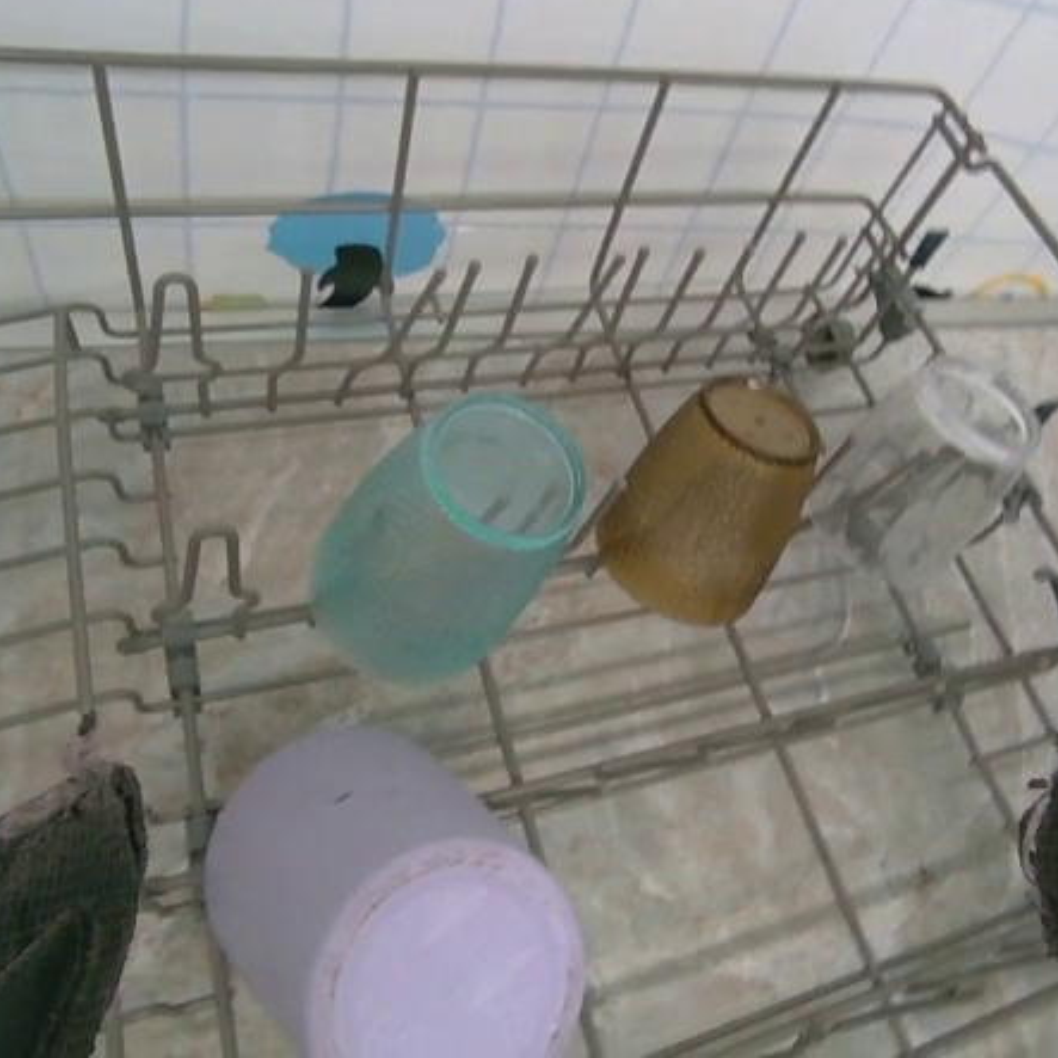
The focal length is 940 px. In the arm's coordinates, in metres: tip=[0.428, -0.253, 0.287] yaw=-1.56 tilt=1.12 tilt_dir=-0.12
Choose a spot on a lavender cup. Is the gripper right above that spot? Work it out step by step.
Lavender cup: at (380, 892)
Going straight down, the gripper lands at: (433, 981)
Gap right in the image ~ -0.014 m
Gap up in the image ~ 0.015 m
Image right, in the arm's axes = (cos(yaw), sin(yaw)) = (cos(-1.56), sin(-1.56)) = (0.011, -1.000)
Image up, in the arm's axes = (-sin(yaw), cos(yaw)) = (1.000, 0.011)
Move = gap right * image right + gap up * image up = -0.014 * (0.011, -1.000) + 0.015 * (1.000, 0.011) = (0.015, 0.014) m
Goal = tip + move = (0.428, -0.253) + (0.015, 0.014) = (0.443, -0.239) m
Length of the move = sqrt(0.015**2 + 0.014**2) = 0.021 m
Lined up (within 0.02 m)? 0.021 >= 0.02, so no
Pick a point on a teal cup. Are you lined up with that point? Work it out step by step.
Teal cup: at (452, 538)
Going straight down, the gripper lands at: (433, 981)
Gap right in the image ~ -0.003 m
Gap up in the image ~ 0.118 m
Image right, in the arm's axes = (cos(yaw), sin(yaw)) = (cos(-1.56), sin(-1.56)) = (0.011, -1.000)
Image up, in the arm's axes = (-sin(yaw), cos(yaw)) = (1.000, 0.011)
Move = gap right * image right + gap up * image up = -0.003 * (0.011, -1.000) + 0.118 * (1.000, 0.011) = (0.118, 0.004) m
Goal = tip + move = (0.428, -0.253) + (0.118, 0.004) = (0.546, -0.249) m
Length of the move = sqrt(0.118**2 + 0.004**2) = 0.118 m
Lined up (within 0.02 m)? 0.118 >= 0.02, so no
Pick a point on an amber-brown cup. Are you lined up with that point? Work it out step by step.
Amber-brown cup: at (715, 497)
Going straight down, the gripper lands at: (433, 981)
Gap right in the image ~ 0.092 m
Gap up in the image ~ 0.165 m
Image right, in the arm's axes = (cos(yaw), sin(yaw)) = (cos(-1.56), sin(-1.56)) = (0.011, -1.000)
Image up, in the arm's axes = (-sin(yaw), cos(yaw)) = (1.000, 0.011)
Move = gap right * image right + gap up * image up = 0.092 * (0.011, -1.000) + 0.165 * (1.000, 0.011) = (0.166, -0.090) m
Goal = tip + move = (0.428, -0.253) + (0.166, -0.090) = (0.594, -0.343) m
Length of the move = sqrt(0.166**2 + (-0.090)**2) = 0.189 m
Lined up (within 0.02 m)? 0.189 >= 0.02, so no
